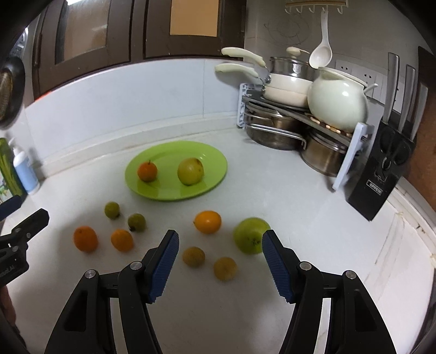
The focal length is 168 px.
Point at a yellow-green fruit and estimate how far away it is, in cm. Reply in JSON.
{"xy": [190, 171], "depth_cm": 28.8}
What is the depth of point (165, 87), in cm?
40.3
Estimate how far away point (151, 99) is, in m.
0.404
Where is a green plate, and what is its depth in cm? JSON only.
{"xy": [215, 158], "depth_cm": 37.4}
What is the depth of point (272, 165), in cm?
39.7
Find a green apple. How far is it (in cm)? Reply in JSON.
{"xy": [249, 235], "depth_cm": 19.3}
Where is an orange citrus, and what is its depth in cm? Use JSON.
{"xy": [207, 222], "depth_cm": 22.4}
